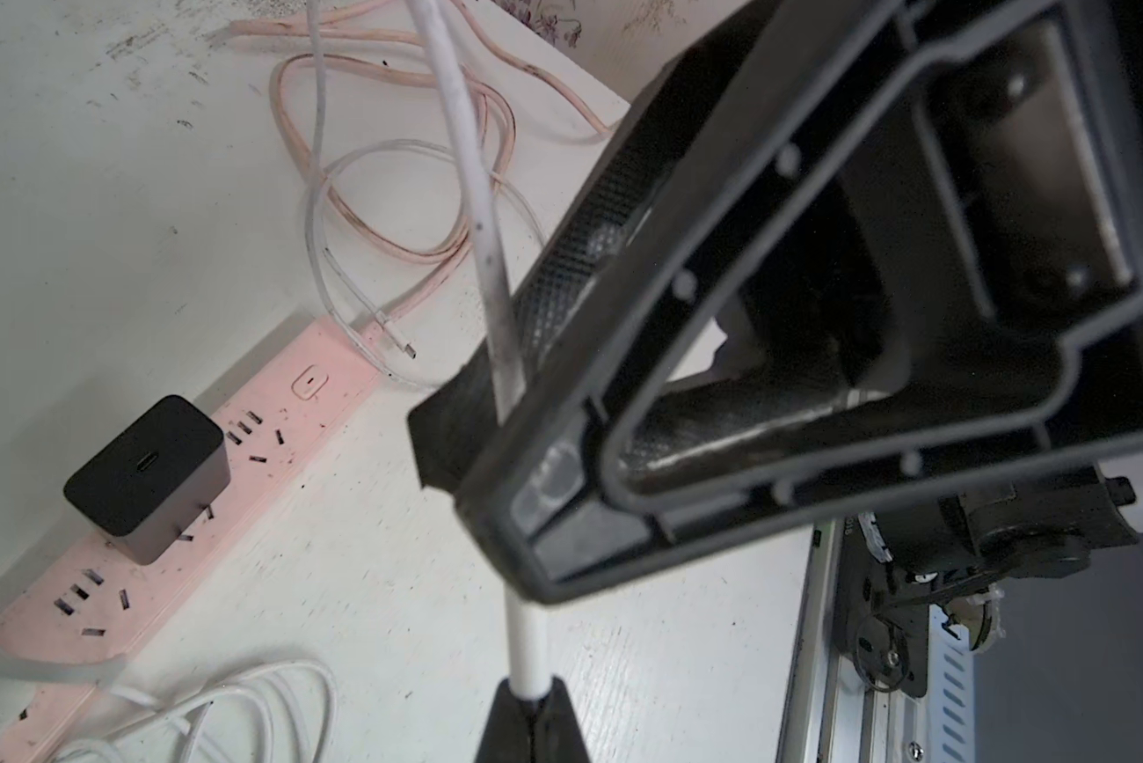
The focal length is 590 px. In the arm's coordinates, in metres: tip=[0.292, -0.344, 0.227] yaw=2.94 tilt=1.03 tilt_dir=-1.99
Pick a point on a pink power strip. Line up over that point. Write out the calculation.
Pink power strip: pixel (97, 607)
Going straight down, the gripper lands at: (377, 728)
Gap right in the image ≈ -0.116 m
Gap up in the image ≈ 0.039 m
Image right, in the arm's axes = (cos(yaw), sin(yaw)) = (cos(2.94), sin(2.94)) = (-0.980, 0.200)
Image up, in the arm's axes = (-sin(yaw), cos(yaw)) = (-0.200, -0.980)
Move = gap right × image right + gap up × image up = -0.116 × (-0.980, 0.200) + 0.039 × (-0.200, -0.980) = (0.106, -0.061) m
Target = tip + move = (0.292, -0.344) + (0.106, -0.061) = (0.398, -0.405) m
Distance to move = √(0.106² + (-0.061)²) = 0.122 m
Lined up before moving (within 0.02 m)? 0.122 ≥ 0.02, so no
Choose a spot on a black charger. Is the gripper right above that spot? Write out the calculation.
Black charger: pixel (143, 490)
Going straight down, the gripper lands at: (377, 728)
Gap right in the image ≈ -0.099 m
Gap up in the image ≈ 0.068 m
Image right, in the arm's axes = (cos(yaw), sin(yaw)) = (cos(2.94), sin(2.94)) = (-0.980, 0.200)
Image up, in the arm's axes = (-sin(yaw), cos(yaw)) = (-0.200, -0.980)
Move = gap right × image right + gap up × image up = -0.099 × (-0.980, 0.200) + 0.068 × (-0.200, -0.980) = (0.083, -0.086) m
Target = tip + move = (0.292, -0.344) + (0.083, -0.086) = (0.375, -0.430) m
Distance to move = √(0.083² + (-0.086)²) = 0.120 m
Lined up (within 0.02 m)? 0.120 ≥ 0.02, so no
